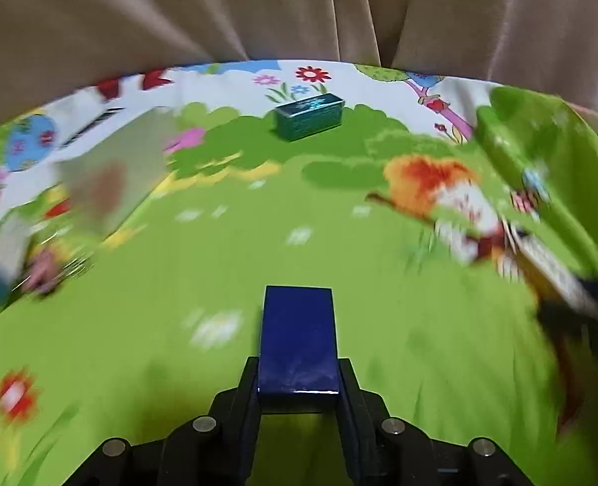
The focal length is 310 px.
[request] Given 4.9 centimeters, is the point at [450, 411] nearer the camera than that?
[reply] no
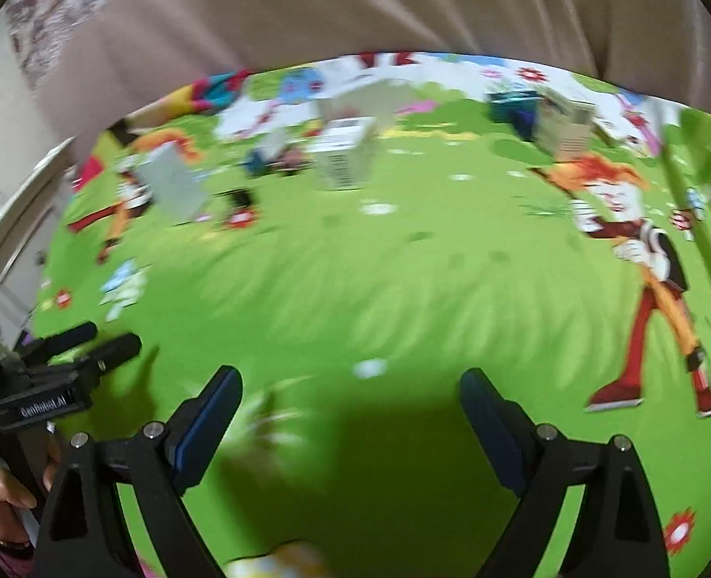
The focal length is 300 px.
[request] Given 5.4 centimeters, is the point at [599, 353] nearer the camera than that?
[reply] no
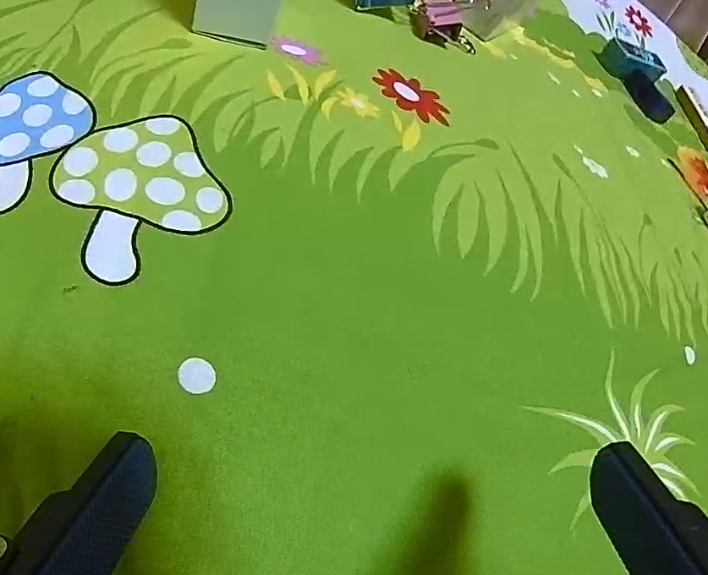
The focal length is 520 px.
[request] Given 55 centimeters, is the point at [483, 68] nearer the camera than that?
[reply] yes
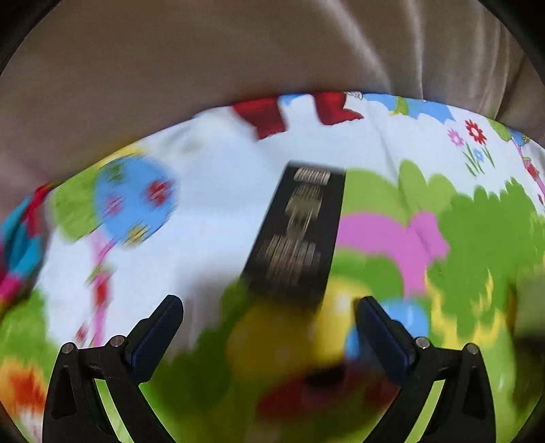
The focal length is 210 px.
[request] Given 30 centimeters, is the point at [138, 137] nearer the camera than that?
[reply] yes
